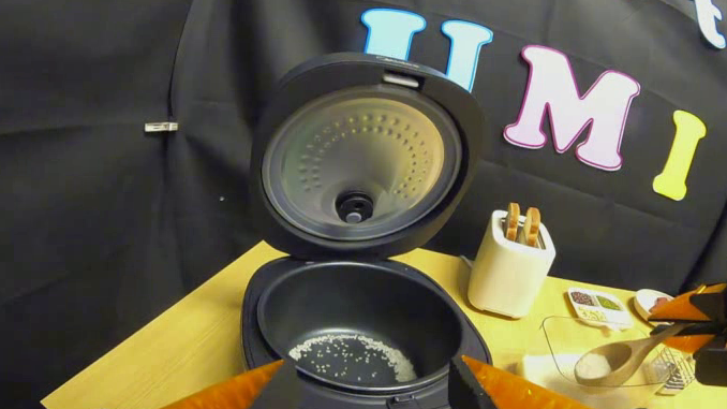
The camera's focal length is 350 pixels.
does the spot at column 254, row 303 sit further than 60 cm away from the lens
Nope
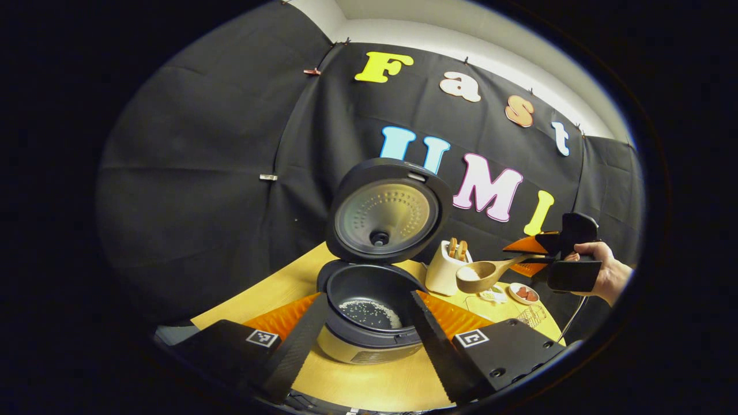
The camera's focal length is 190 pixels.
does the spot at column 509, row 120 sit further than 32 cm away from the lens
Yep
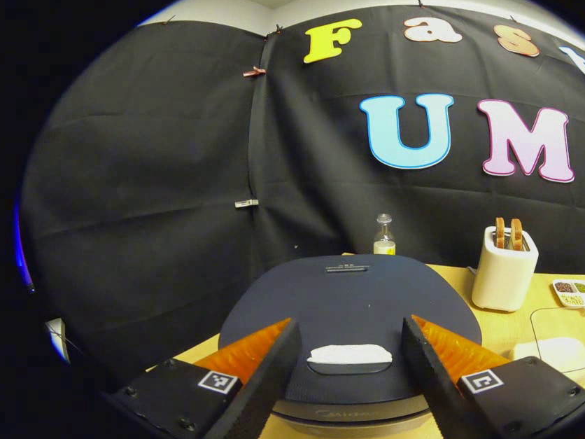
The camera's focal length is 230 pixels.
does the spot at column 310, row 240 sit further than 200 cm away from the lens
Nope
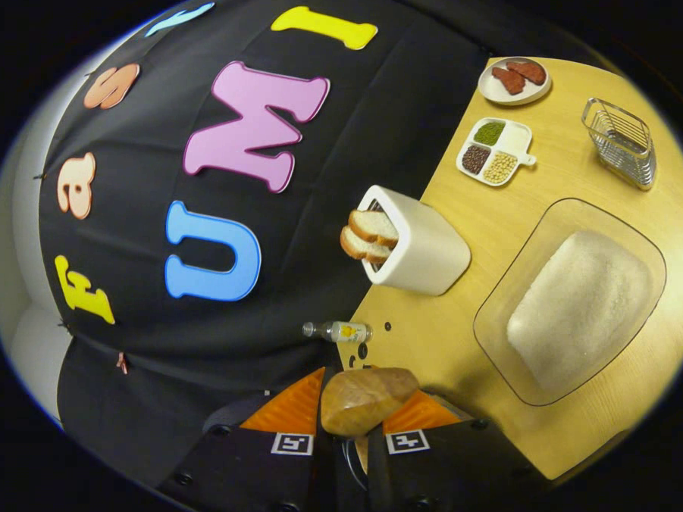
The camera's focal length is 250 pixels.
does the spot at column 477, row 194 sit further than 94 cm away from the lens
Nope
